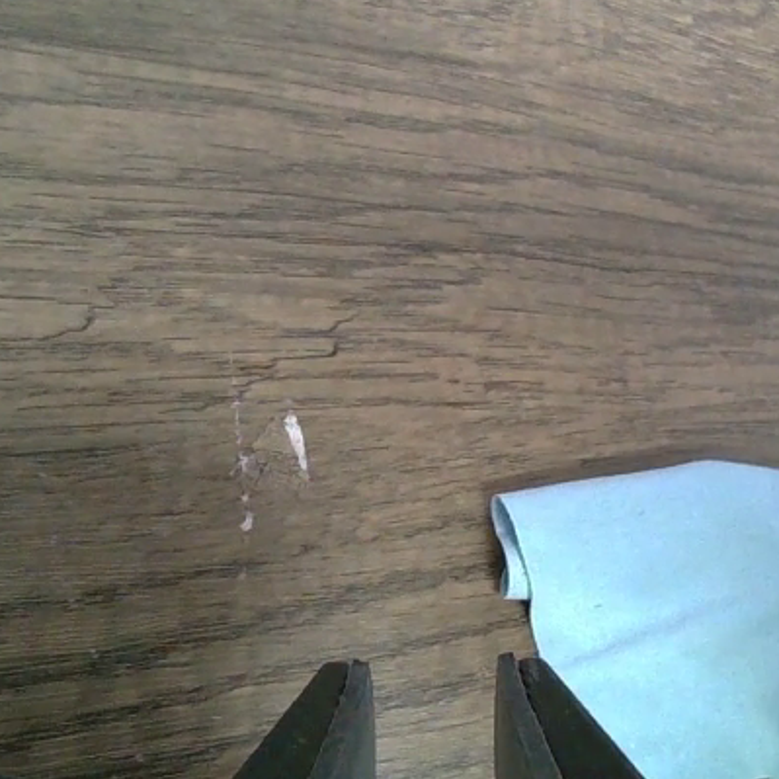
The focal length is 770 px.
left/right shift for the cloth at [694, 590] ... right: 0.057 meters
the cloth at [694, 590] distance along gripper axis ... 0.065 meters
